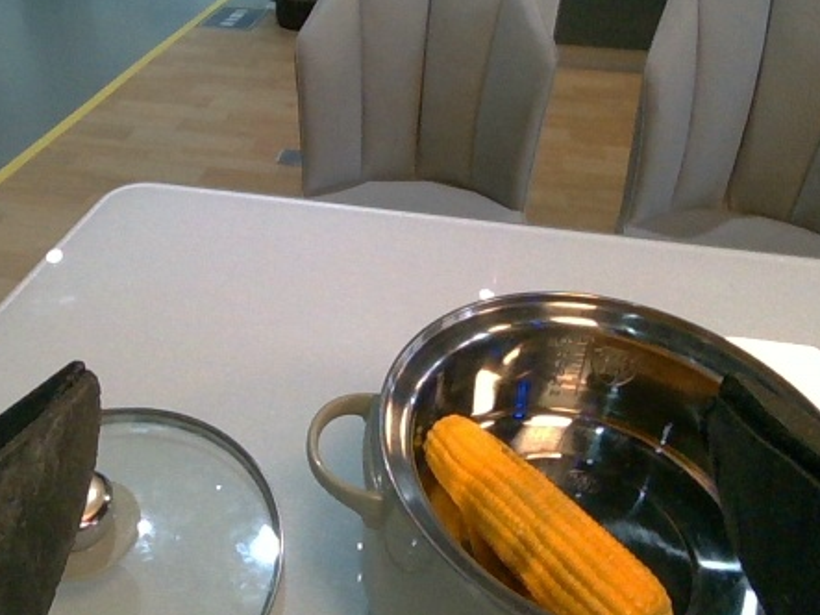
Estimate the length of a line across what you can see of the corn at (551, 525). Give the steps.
Actual size ≈ 4.7 cm
Opposite edges: (512, 570), (573, 501)
Size in the image = √((573 − 512)² + (570 − 501)²) = 92 px
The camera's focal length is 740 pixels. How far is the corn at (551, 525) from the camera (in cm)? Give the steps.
Distance from the camera = focal length × actual size ÷ size in the image = 740 × 4.7 ÷ 92 = 37.8 cm
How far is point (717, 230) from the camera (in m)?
1.38
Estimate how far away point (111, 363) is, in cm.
63.4
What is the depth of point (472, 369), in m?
0.45
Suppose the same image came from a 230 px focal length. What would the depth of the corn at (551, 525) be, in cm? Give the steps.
Distance from the camera = focal length × actual size ÷ size in the image = 230 × 4.7 ÷ 92 = 11.8 cm
